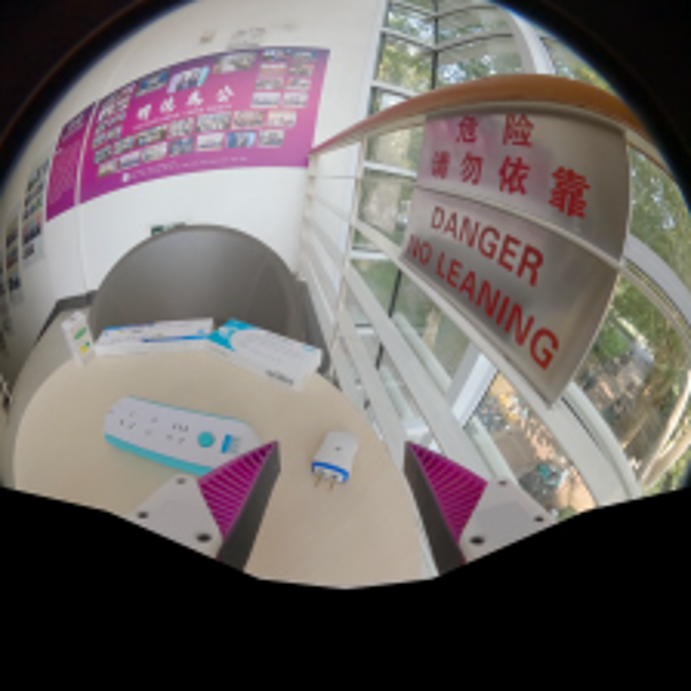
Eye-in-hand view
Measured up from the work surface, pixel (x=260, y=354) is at 22mm.
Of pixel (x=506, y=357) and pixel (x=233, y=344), pixel (x=233, y=344) is lower.
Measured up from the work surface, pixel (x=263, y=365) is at 18mm.
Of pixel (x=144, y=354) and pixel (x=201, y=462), pixel (x=144, y=354) is lower.
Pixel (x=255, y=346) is 24mm above the work surface.
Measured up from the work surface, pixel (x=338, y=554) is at 0mm.
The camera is 237mm above the work surface.
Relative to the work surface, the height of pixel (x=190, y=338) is 16mm.
